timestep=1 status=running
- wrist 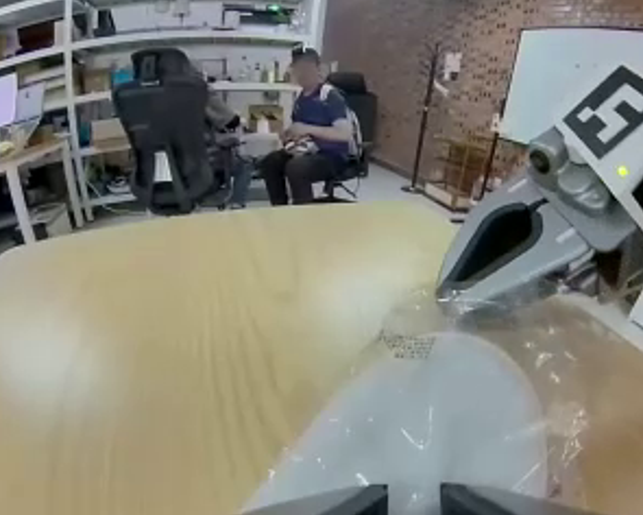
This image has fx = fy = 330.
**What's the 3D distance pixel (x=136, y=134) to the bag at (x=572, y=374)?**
Approximately 211 centimeters.

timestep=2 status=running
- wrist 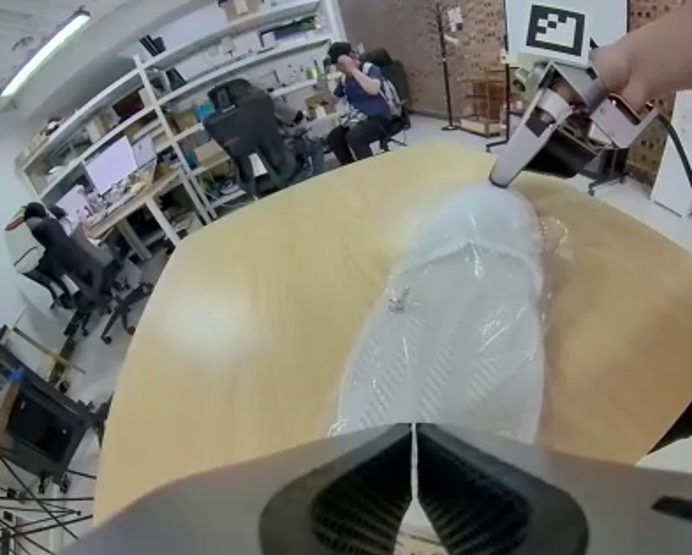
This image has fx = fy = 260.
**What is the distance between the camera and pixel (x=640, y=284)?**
Approximately 13 centimeters.

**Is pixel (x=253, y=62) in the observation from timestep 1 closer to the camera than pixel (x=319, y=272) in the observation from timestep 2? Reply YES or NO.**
NO.

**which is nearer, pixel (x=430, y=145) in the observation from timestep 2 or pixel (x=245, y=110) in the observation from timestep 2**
Pixel (x=430, y=145) in the observation from timestep 2.

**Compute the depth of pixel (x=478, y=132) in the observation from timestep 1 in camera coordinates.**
Approximately 327 centimeters.

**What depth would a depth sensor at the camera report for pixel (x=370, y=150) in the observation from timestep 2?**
Approximately 216 centimeters.

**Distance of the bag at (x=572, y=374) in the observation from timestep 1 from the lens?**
Approximately 17 centimeters.

